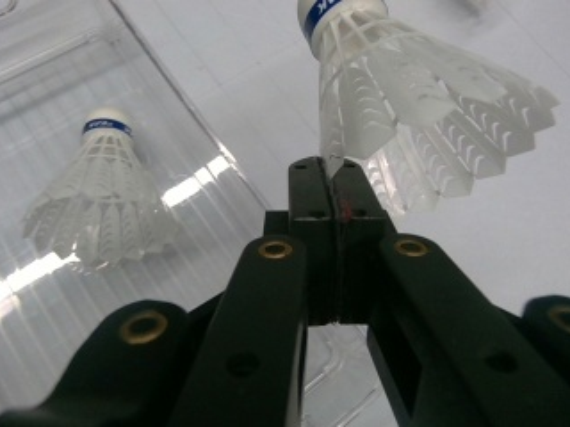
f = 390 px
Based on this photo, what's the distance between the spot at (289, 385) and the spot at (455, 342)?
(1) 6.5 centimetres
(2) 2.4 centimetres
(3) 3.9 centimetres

(2)

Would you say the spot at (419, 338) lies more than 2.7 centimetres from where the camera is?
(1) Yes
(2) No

(1)

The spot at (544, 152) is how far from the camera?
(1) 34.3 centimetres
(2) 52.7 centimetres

(1)

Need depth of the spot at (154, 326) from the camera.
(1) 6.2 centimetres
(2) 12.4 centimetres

(1)

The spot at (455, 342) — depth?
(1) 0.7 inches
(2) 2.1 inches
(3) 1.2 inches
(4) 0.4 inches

(2)

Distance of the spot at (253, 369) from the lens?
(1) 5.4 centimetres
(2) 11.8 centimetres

(1)

